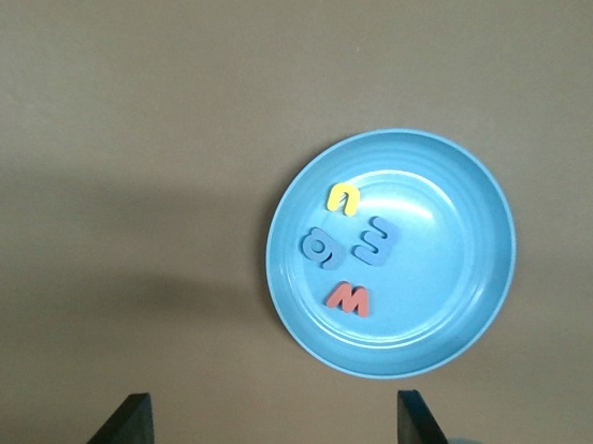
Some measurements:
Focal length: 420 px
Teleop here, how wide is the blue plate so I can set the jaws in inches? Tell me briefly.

Maybe 8 in.

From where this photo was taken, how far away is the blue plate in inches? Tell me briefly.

14 in, roughly.

